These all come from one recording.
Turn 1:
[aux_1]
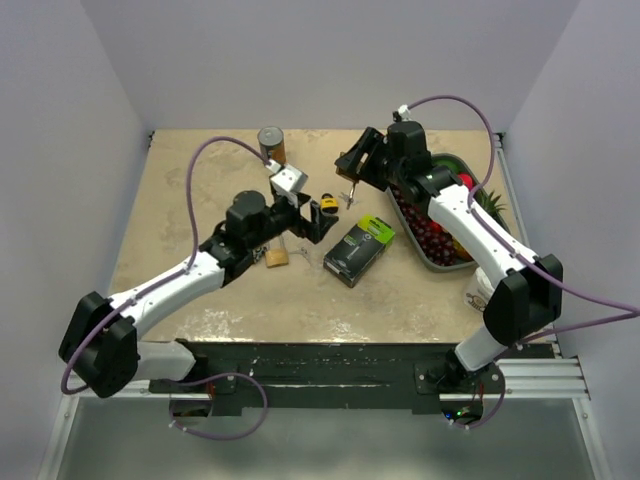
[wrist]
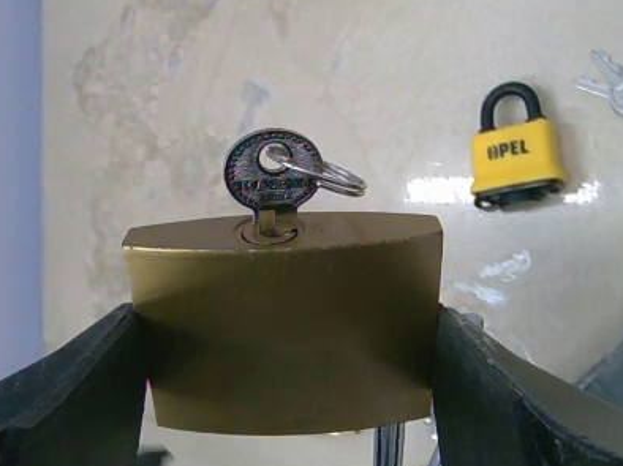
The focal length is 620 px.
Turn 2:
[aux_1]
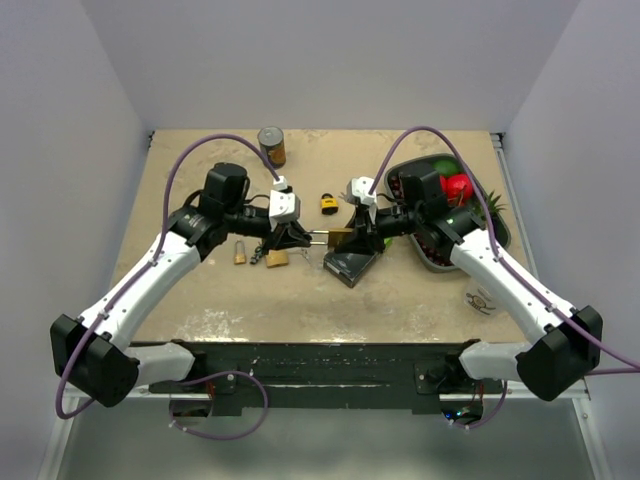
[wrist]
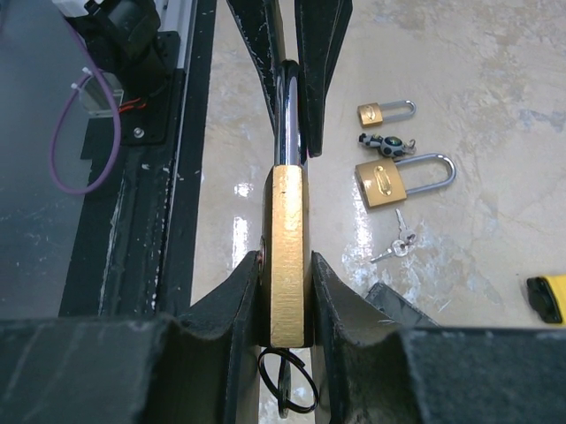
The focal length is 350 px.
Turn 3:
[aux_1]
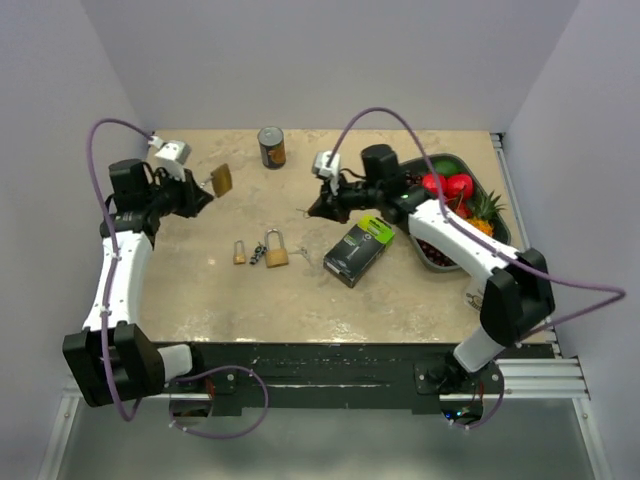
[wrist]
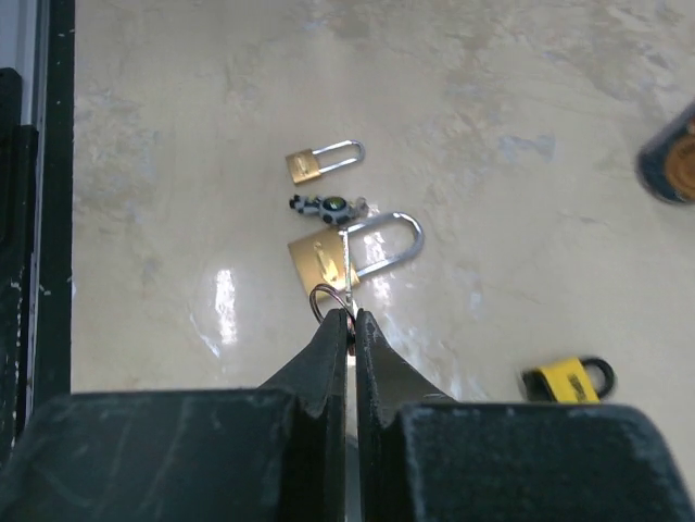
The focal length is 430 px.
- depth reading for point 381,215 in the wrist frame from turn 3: 38.8 cm
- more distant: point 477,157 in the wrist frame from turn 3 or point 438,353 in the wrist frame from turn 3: point 477,157 in the wrist frame from turn 3
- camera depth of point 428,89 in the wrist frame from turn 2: 46.5 cm
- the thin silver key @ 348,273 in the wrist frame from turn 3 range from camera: 35.7 cm
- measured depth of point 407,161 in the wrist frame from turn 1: 41.0 cm
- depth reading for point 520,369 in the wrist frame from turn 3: 34.7 cm
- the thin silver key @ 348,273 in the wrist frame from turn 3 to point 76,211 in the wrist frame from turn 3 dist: 26.4 cm
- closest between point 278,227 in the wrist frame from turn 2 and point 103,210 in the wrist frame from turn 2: point 278,227 in the wrist frame from turn 2
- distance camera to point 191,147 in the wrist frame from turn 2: 46.8 cm
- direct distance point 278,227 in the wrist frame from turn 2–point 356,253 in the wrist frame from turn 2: 31.2 cm
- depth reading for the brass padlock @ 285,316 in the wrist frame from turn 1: 13.1 cm
